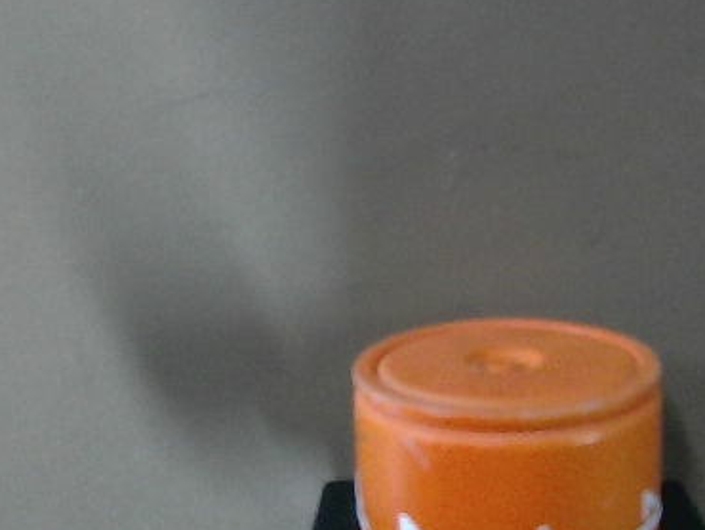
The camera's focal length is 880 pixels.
lens-to-point (235, 206) distance (cm) ... 16.3
camera range to point (134, 508) (cm) ... 17.8
point (603, 277) distance to camera (cm) ... 15.8
point (467, 147) camera distance (cm) ... 15.6
distance point (134, 508) to point (664, 405) (cm) ... 10.2
point (542, 75) z-depth (cm) ... 15.2
